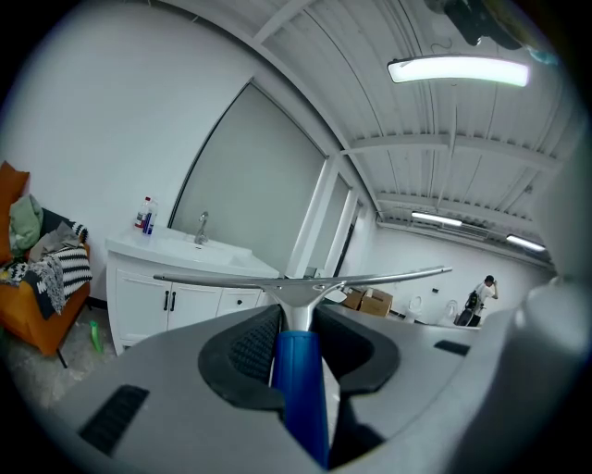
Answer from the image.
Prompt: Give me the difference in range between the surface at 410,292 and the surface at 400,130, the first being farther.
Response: ~199 cm

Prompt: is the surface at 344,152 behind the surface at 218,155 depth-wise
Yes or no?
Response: yes

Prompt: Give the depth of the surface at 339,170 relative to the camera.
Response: ~223 cm

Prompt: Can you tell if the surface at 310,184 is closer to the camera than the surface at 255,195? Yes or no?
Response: no

